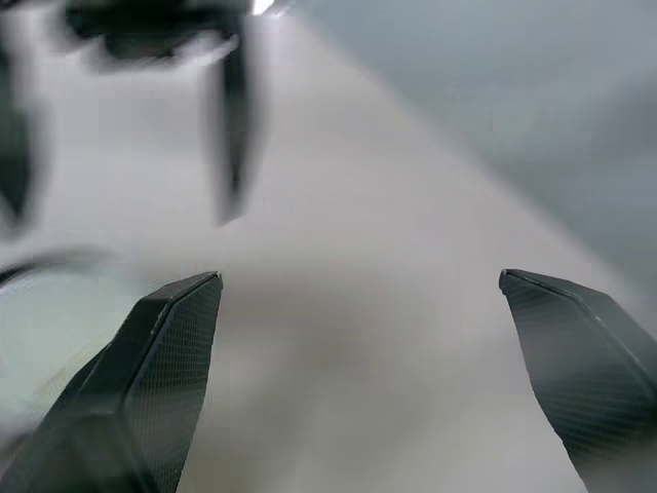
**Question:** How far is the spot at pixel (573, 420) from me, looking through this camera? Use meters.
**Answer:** Approx. 0.073 m.

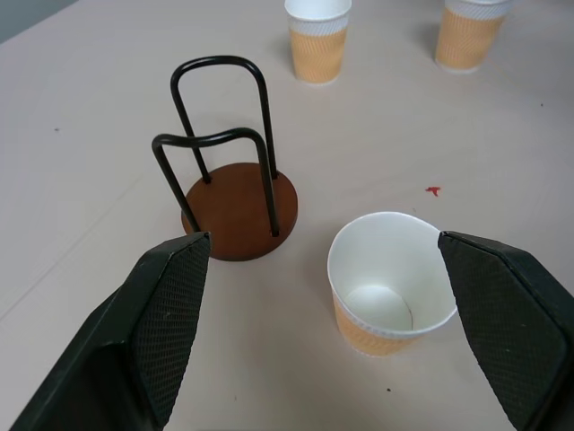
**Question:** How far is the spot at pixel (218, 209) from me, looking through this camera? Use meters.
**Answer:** Approx. 0.324 m.

